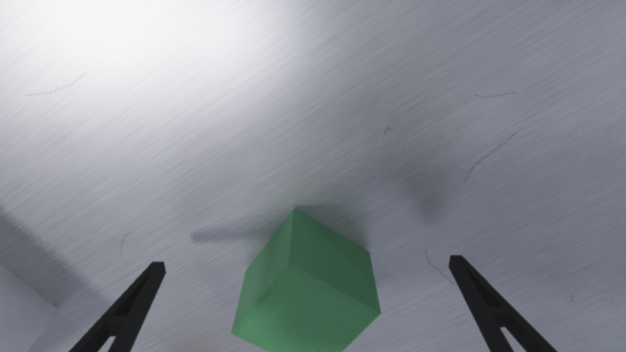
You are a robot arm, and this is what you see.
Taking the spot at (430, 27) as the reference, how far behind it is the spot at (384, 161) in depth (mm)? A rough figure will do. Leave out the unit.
21
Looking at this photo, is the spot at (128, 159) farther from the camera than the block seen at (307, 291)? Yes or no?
yes
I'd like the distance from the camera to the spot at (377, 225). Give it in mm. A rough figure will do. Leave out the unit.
167
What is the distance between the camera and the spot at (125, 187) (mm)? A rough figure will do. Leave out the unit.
160
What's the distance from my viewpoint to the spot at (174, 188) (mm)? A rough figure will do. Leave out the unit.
160
